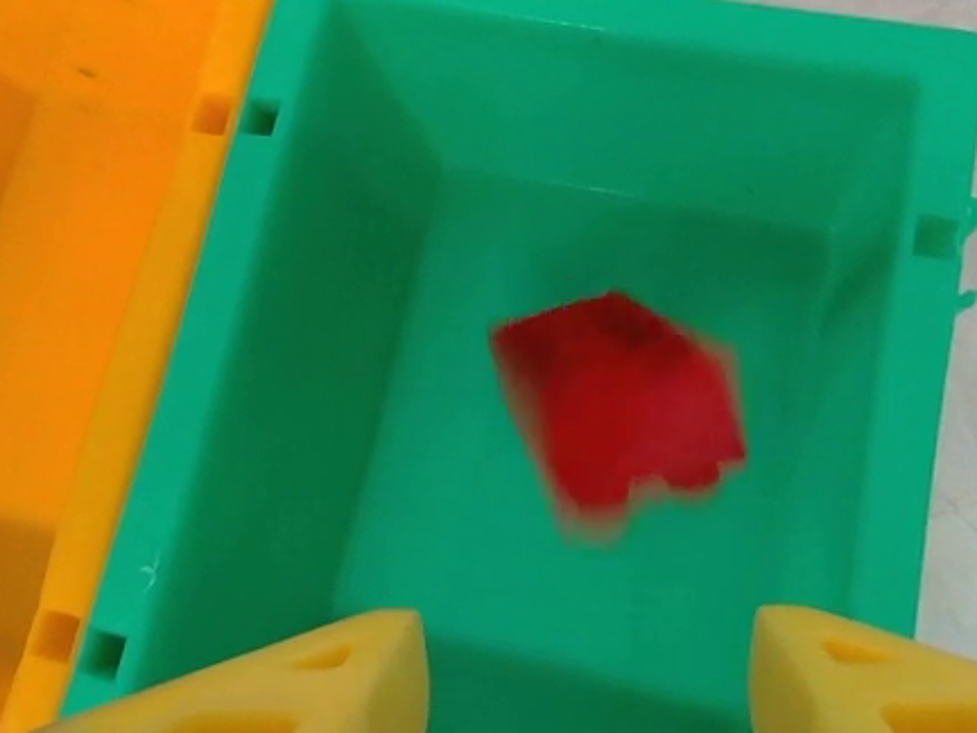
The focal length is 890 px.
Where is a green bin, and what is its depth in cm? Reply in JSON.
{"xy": [627, 1], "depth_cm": 14.8}
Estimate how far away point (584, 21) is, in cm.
14.8
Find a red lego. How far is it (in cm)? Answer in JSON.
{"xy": [616, 397], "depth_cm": 18.9}
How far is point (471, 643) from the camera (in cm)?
20.2
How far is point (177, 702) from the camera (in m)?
0.07
